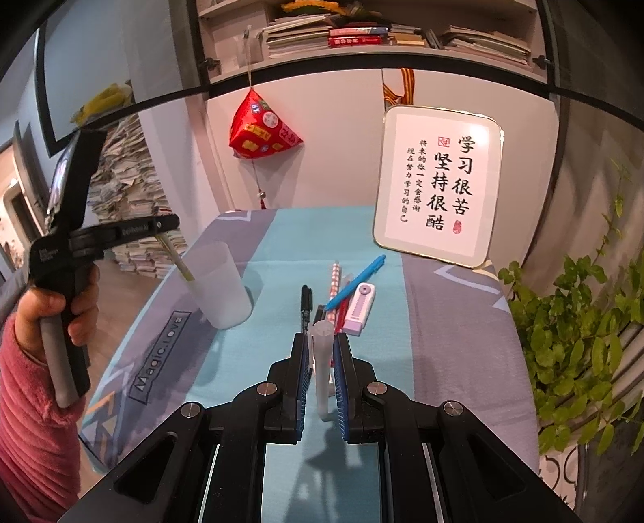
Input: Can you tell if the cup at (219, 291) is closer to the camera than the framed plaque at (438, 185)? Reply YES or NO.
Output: YES
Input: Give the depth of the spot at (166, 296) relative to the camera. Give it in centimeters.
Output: It's about 37 cm away.
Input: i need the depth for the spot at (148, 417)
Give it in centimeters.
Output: Maybe 21 cm.
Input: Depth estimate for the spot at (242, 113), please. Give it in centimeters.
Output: It's about 53 cm away.
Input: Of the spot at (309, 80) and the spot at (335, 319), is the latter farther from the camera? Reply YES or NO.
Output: NO
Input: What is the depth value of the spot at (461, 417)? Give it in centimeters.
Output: Estimated at 6 cm.
